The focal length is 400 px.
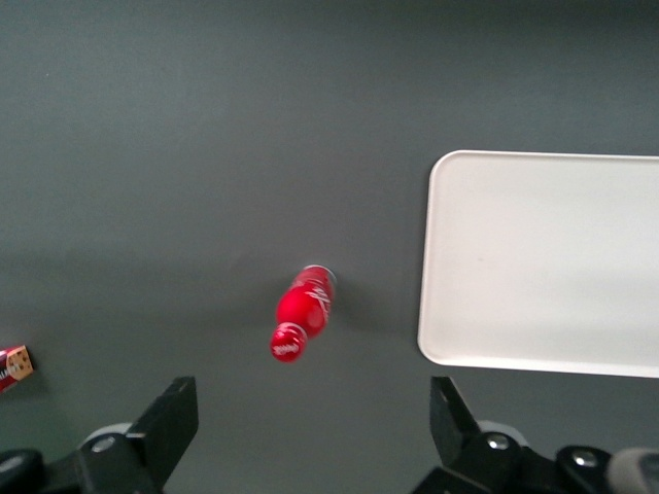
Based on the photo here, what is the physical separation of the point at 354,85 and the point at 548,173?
0.248 meters

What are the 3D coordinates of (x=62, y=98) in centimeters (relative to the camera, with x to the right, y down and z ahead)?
(-33.2, -18.2, 47.9)

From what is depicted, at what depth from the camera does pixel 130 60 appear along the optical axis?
0.467 m

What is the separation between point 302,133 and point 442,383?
39.2 cm

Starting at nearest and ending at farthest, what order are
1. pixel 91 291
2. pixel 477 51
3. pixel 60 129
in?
pixel 477 51, pixel 60 129, pixel 91 291

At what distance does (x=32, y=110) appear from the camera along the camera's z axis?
48.3 cm

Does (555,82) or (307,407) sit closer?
(555,82)

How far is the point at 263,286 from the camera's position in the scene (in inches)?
20.01

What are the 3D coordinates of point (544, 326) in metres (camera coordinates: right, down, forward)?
(0.264, 0.099, 0.495)

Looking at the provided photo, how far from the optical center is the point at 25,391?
554 millimetres

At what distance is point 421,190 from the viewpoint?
18.65 inches

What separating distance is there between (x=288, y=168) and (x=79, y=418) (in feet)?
1.523

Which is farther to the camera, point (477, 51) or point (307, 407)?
point (307, 407)

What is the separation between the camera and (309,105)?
464 mm

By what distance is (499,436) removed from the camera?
9.6 centimetres

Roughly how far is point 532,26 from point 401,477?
587 millimetres

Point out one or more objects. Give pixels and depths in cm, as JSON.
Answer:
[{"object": "bottle", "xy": [303, 314], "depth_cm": 33.8}, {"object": "tray", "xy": [546, 267], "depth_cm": 48.1}]

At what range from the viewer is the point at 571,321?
491mm
